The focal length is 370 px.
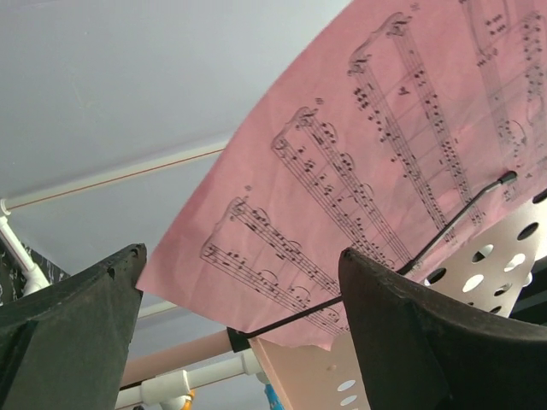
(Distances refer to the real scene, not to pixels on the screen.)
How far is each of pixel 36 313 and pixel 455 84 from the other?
19.3cm

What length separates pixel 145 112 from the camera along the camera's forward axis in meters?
0.633

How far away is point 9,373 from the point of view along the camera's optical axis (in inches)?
2.38

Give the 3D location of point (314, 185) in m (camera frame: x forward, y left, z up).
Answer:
(0.177, -0.019, 0.009)

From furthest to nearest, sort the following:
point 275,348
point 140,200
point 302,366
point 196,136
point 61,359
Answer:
point 140,200
point 196,136
point 302,366
point 275,348
point 61,359

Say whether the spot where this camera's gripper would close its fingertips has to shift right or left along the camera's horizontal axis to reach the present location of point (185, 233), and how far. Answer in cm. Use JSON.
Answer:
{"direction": "left", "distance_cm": 1.9}

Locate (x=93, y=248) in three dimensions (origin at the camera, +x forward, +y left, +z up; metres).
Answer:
(0.954, 0.483, -0.116)

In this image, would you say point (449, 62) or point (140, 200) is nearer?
point (449, 62)

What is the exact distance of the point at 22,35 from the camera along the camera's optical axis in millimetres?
452

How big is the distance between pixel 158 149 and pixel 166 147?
16mm

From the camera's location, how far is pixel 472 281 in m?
0.334

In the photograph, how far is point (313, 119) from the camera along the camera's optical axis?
157mm

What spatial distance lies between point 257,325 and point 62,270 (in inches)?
38.80

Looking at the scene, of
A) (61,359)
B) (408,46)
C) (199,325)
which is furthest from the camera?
(199,325)

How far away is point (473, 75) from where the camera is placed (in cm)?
18.5

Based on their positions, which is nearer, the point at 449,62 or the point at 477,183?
the point at 449,62

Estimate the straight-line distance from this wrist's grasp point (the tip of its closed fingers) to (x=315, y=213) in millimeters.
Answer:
54

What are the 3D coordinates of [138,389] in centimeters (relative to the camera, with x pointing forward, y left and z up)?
(50.7, 19.3, -26.3)

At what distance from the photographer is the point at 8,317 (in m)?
0.071

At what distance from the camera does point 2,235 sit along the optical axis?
698 millimetres

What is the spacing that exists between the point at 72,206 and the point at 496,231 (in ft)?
2.571

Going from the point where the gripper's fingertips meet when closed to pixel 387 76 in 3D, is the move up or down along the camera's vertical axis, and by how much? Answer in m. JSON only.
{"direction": "up", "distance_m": 0.075}

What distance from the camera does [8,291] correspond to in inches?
27.16

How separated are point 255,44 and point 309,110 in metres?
0.509

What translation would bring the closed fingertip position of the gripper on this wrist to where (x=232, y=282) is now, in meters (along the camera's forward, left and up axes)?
(0.013, 0.005, -0.015)

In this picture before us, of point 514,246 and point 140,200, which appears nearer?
point 514,246

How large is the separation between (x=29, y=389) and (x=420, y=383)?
3.16 inches
